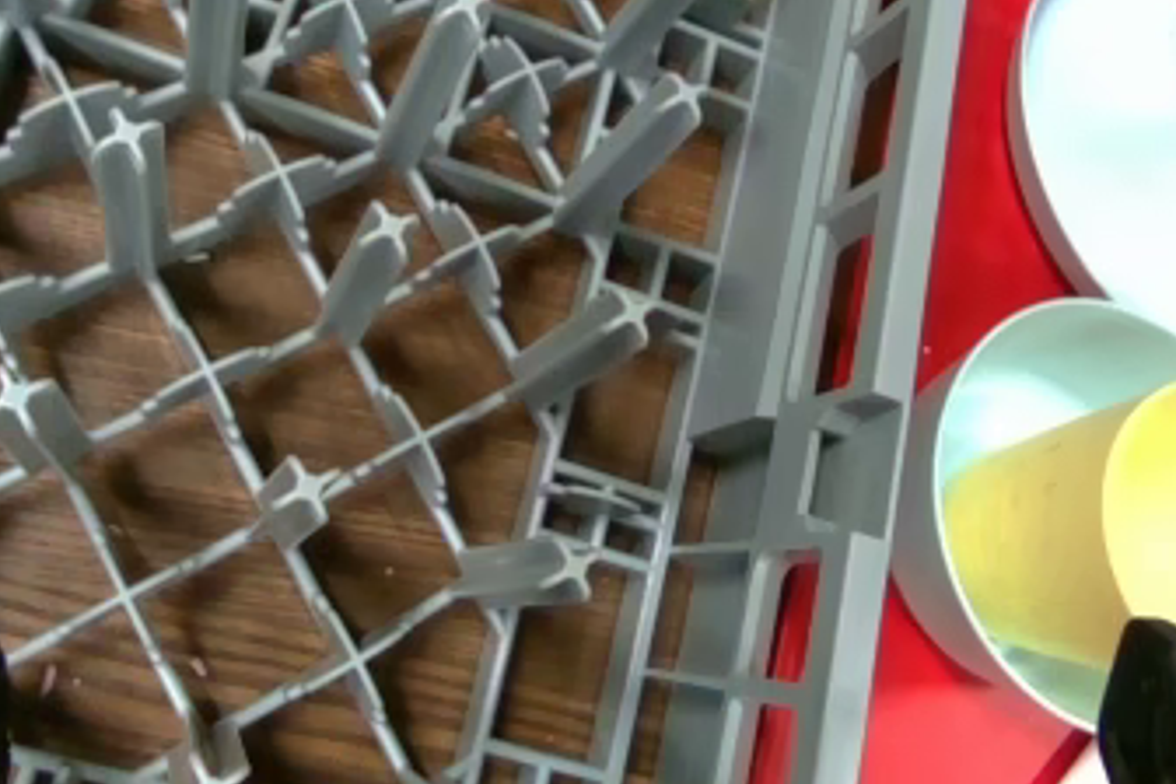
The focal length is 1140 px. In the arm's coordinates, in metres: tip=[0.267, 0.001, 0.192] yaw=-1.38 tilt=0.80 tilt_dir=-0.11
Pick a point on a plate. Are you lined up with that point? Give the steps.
Plate: pixel (1125, 187)
Spot straight below the gripper: (311, 648)
Gap right in the picture ≈ 0.270 m
Gap up in the picture ≈ 0.155 m
Picture right, in the arm's axes = (cos(yaw), sin(yaw)) = (cos(-1.38), sin(-1.38)) = (0.190, -0.982)
Picture up, in the arm's axes = (-sin(yaw), cos(yaw)) = (0.982, 0.190)
Move = gap right × picture right + gap up × picture up = 0.270 × (0.190, -0.982) + 0.155 × (0.982, 0.190) = (0.204, -0.236) m
Goal = tip + move = (0.267, 0.001) + (0.204, -0.236) = (0.471, -0.235) m
Distance to move = √(0.204² + (-0.236)²) = 0.312 m
Lined up (within 0.02 m)? 0.312 ≥ 0.02, so no
